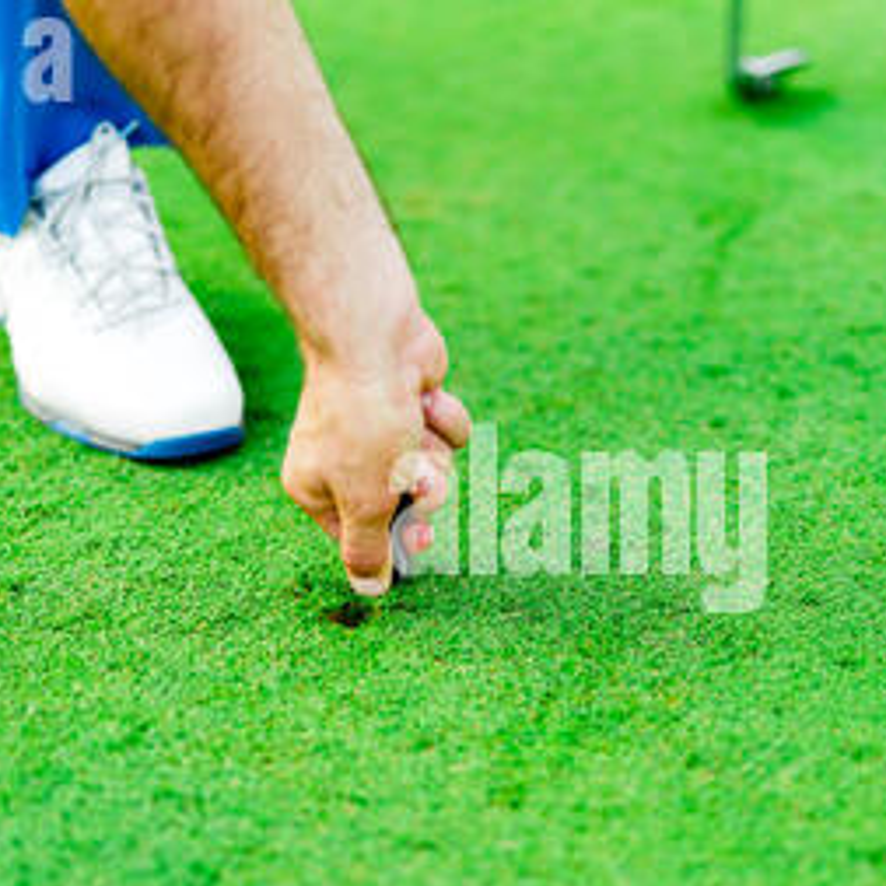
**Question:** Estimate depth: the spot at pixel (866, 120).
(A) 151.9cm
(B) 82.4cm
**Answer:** A

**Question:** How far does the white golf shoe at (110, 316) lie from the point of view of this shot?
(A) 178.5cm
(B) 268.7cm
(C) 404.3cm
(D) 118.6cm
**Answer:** D

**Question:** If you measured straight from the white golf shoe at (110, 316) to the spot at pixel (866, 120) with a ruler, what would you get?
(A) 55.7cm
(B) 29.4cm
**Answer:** A

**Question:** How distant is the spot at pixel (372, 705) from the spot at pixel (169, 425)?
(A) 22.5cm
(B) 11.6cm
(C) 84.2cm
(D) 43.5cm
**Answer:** A

